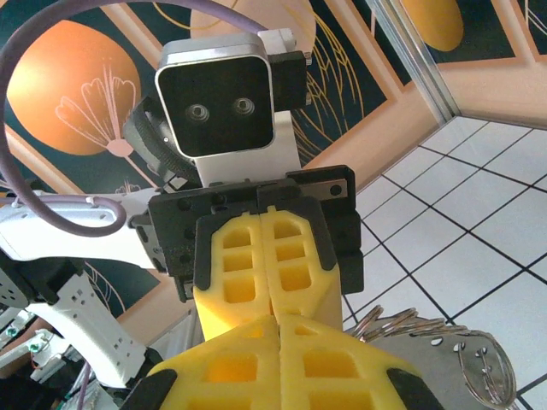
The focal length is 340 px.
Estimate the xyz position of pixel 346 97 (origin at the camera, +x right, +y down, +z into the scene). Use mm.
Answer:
(162, -245, 745)

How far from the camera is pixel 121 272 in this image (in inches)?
32.79

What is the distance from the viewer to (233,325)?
9.9 cm

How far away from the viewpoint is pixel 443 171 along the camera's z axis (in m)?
0.61

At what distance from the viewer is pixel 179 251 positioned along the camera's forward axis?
16.5 centimetres

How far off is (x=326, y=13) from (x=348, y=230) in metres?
0.66

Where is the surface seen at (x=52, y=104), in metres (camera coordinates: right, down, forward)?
(-0.452, -0.213, 0.684)

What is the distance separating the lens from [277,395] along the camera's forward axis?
56 mm

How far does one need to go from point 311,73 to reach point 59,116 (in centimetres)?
53.5

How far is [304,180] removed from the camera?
0.17 metres

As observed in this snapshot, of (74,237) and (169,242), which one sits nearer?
(169,242)

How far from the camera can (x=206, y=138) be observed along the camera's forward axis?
14.7 cm

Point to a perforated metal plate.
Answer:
[461, 354]

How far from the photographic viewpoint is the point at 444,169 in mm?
611

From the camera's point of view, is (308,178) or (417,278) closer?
(308,178)

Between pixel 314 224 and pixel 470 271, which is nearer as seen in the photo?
pixel 314 224

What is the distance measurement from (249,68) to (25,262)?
1.244ft

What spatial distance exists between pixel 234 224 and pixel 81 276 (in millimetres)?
400
